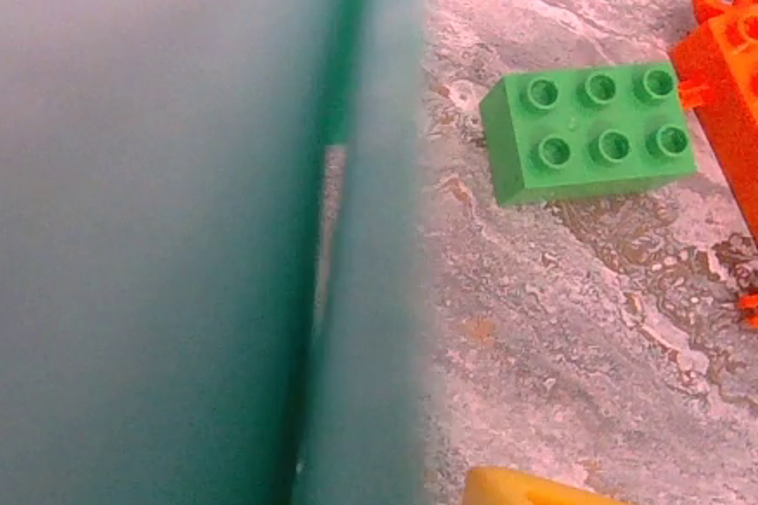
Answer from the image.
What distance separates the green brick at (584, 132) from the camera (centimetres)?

Roughly 17.6 cm from the viewpoint.

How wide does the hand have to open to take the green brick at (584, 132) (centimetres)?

Probably around 3.3 cm.

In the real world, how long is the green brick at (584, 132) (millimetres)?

I'd guess 51 mm.

